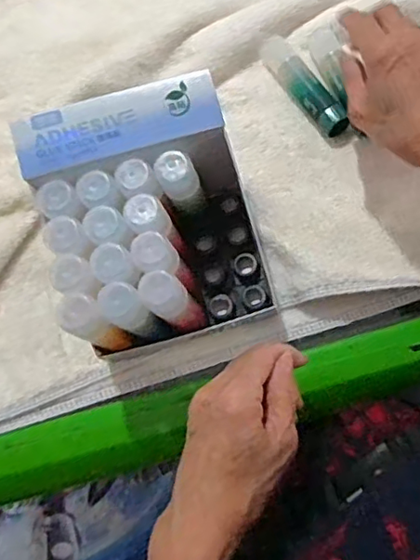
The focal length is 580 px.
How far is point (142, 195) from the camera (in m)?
0.334
